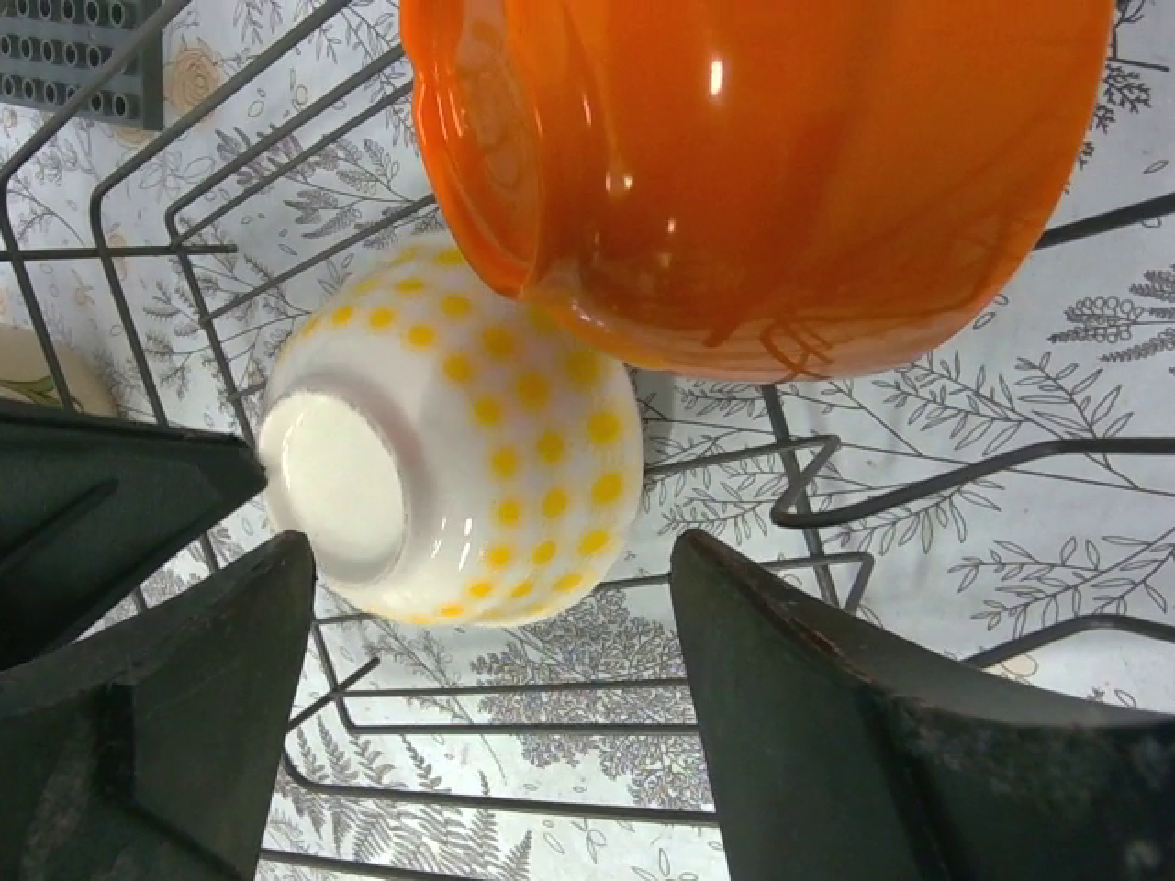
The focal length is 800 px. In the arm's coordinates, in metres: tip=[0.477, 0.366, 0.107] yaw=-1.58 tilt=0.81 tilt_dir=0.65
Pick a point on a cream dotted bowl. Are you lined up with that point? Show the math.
Cream dotted bowl: at (447, 448)
Where the gripper would land if lowered vertically: (622, 470)
Gap right in the image ≈ -0.026 m
Gap up in the image ≈ 0.011 m
Image right, in the arm's axes = (cos(yaw), sin(yaw)) = (cos(-1.58), sin(-1.58)) = (-0.009, -1.000)
Image up, in the arm's axes = (-sin(yaw), cos(yaw)) = (1.000, -0.009)
Move = gap right × image right + gap up × image up = -0.026 × (-0.009, -1.000) + 0.011 × (1.000, -0.009) = (0.011, 0.026) m
Goal = tip + move = (0.477, 0.366) + (0.011, 0.026) = (0.488, 0.392) m
Length of the move = √(0.011² + 0.026²) = 0.028 m
Lined up (within 0.02 m)? 0.028 ≥ 0.02, so no
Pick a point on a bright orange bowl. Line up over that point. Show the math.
Bright orange bowl: at (749, 178)
Where the gripper would land if lowered vertically: (622, 470)
Gap right in the image ≈ 0.048 m
Gap up in the image ≈ 0.062 m
Image right, in the arm's axes = (cos(yaw), sin(yaw)) = (cos(-1.58), sin(-1.58)) = (-0.009, -1.000)
Image up, in the arm's axes = (-sin(yaw), cos(yaw)) = (1.000, -0.009)
Move = gap right × image right + gap up × image up = 0.048 × (-0.009, -1.000) + 0.062 × (1.000, -0.009) = (0.062, -0.049) m
Goal = tip + move = (0.477, 0.366) + (0.062, -0.049) = (0.539, 0.317) m
Length of the move = √(0.062² + (-0.049)²) = 0.079 m
Lined up before the move (within 0.02 m)? 0.079 ≥ 0.02, so no
